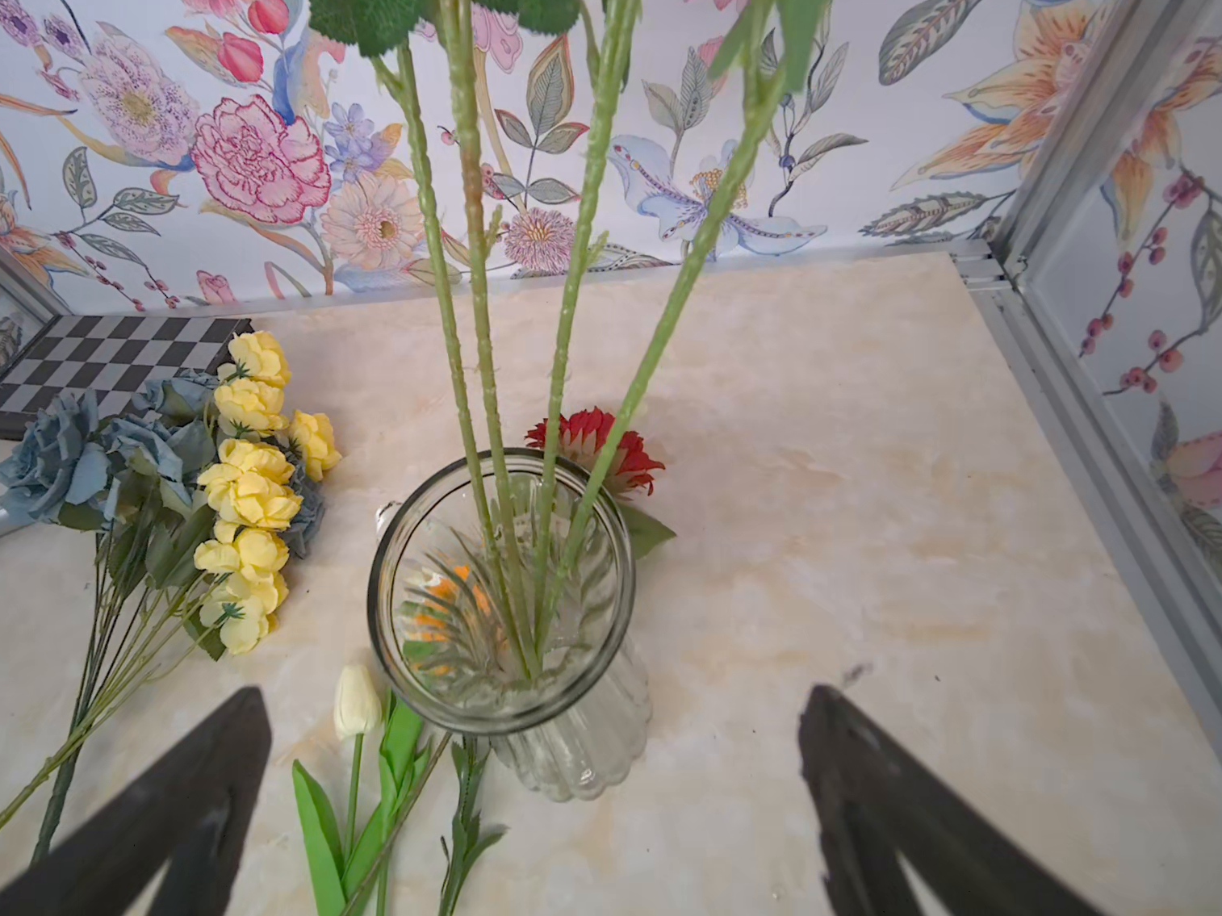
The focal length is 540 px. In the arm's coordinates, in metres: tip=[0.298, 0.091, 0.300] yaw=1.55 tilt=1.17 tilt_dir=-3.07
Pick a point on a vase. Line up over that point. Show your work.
Vase: at (559, 708)
Spot straight below the gripper: (632, 852)
Error right in the image ≈ -0.008 m
Error up in the image ≈ 0.022 m
Image right, in the arm's axes = (cos(yaw), sin(yaw)) = (cos(1.55), sin(1.55)) = (0.021, 1.000)
Image up, in the arm's axes = (-sin(yaw), cos(yaw)) = (-1.000, 0.021)
Move = error right · image right + error up · image up = -0.008 · (0.021, 1.000) + 0.022 · (-1.000, 0.021) = (-0.022, -0.008) m
New position = tip + move = (0.298, 0.091) + (-0.022, -0.008) = (0.276, 0.083) m
Length of the move = √((-0.022)² + (-0.008)²) = 0.023 m
Already lined up (within 0.02 m)? 0.023 ≥ 0.02, so no
